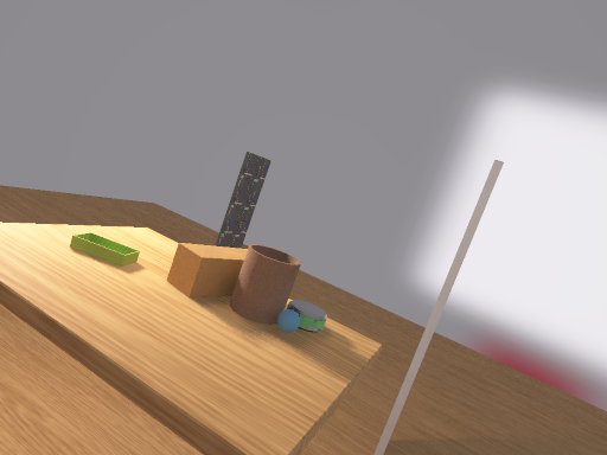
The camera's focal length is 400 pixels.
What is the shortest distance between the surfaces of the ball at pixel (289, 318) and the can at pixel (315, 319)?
2 centimetres
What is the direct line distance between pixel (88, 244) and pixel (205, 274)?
25 centimetres
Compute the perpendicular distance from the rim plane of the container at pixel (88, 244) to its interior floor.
2 centimetres
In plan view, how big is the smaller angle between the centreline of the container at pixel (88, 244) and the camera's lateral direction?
6 degrees
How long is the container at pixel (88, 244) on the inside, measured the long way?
11 centimetres
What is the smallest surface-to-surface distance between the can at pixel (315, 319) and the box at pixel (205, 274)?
9 centimetres
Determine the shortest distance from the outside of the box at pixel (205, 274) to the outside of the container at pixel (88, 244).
9 centimetres
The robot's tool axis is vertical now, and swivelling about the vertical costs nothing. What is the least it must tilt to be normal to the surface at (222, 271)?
90 degrees
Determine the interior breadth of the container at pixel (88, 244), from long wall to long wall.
5 centimetres
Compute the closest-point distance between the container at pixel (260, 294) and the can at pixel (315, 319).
1 centimetre
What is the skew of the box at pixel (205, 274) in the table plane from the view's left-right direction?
52 degrees
